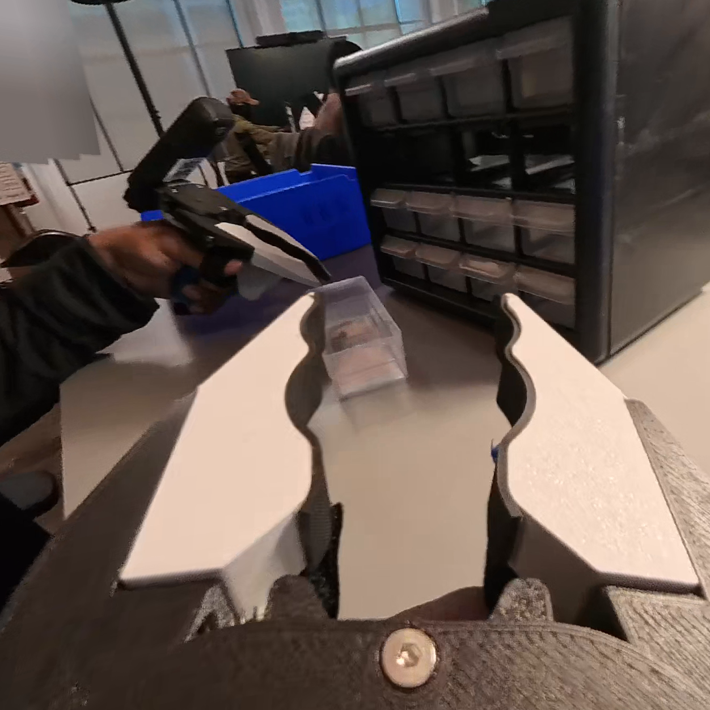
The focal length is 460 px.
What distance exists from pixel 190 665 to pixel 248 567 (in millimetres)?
15

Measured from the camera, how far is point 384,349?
0.34 metres

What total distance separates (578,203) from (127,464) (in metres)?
0.24

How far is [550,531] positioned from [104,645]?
0.06 meters

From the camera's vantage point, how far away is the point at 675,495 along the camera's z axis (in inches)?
2.73

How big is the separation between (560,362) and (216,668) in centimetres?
8.5

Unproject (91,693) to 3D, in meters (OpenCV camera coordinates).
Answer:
(-0.028, 0.037, 0.055)

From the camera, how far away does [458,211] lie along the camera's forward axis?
33.4 cm

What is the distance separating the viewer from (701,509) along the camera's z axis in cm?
6.7

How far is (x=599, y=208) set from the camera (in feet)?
0.75

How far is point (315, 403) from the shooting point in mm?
119

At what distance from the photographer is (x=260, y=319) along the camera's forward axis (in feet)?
1.65

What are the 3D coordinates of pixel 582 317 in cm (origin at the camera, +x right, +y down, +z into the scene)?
(14.2, -2.3, 26.6)

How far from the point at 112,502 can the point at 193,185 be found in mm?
442

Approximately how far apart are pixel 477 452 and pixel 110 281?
0.38 m

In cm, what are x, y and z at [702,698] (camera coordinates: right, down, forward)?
(3.7, 3.6, 4.5)

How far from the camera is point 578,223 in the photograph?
0.24 m

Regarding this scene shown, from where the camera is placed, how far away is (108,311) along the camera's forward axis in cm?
47.1
